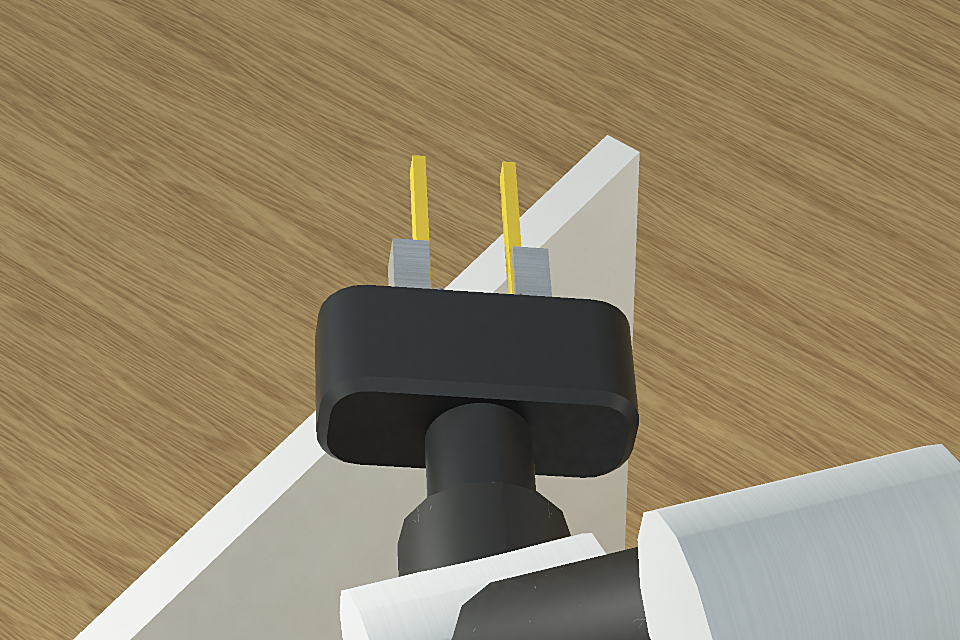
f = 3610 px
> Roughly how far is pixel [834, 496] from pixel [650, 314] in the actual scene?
1.72 meters
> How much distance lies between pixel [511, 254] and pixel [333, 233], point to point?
1.38 meters
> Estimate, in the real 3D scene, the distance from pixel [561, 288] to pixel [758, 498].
0.64 meters
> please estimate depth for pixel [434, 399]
1.49 meters
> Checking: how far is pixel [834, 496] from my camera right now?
1.17 meters
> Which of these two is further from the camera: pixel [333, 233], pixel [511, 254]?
Pixel [333, 233]
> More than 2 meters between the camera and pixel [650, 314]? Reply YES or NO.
YES
